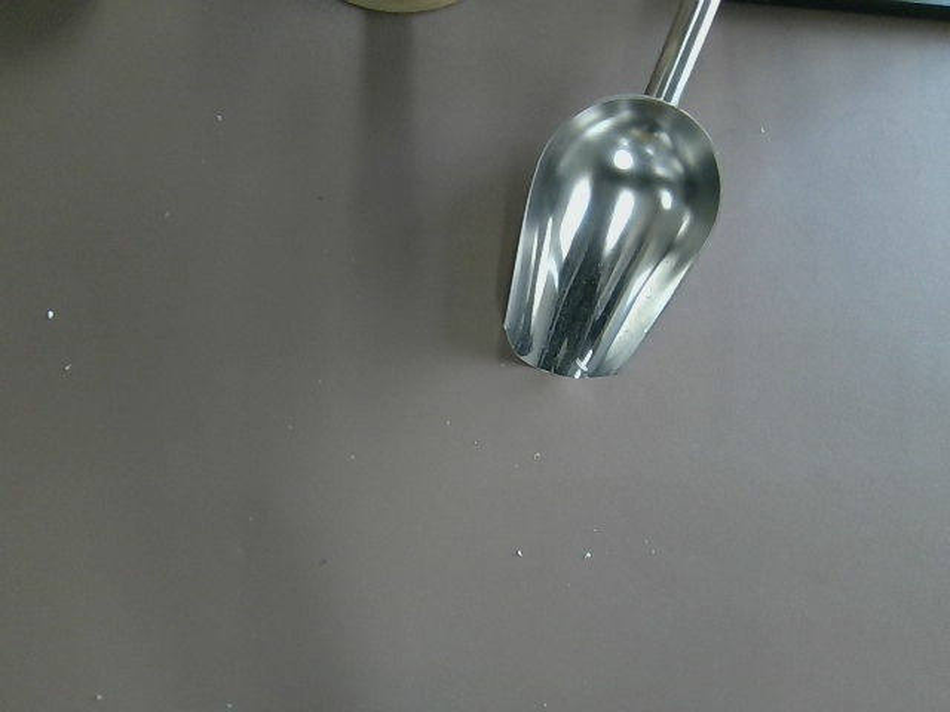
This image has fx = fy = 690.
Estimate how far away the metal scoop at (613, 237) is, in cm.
34.8
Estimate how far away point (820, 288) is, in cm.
40.3
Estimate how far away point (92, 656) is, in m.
0.351
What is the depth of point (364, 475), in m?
0.369
